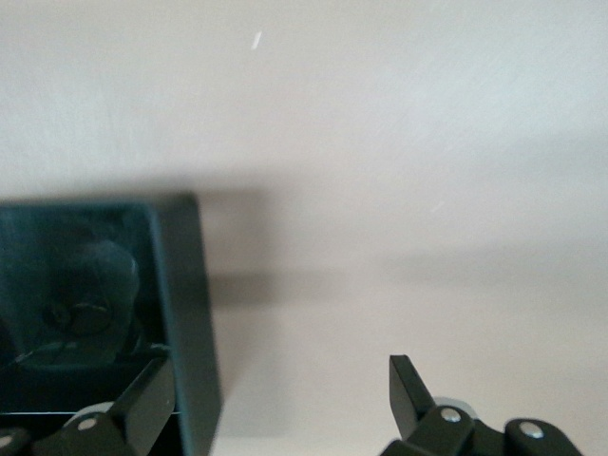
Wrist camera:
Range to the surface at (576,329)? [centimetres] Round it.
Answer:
about 33 cm
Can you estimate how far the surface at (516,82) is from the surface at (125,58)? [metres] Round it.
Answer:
about 0.31 m
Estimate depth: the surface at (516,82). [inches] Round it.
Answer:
about 11 in
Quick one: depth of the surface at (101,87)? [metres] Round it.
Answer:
about 0.30 m
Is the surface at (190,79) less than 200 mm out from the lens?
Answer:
no
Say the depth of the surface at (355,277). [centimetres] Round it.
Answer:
about 33 cm
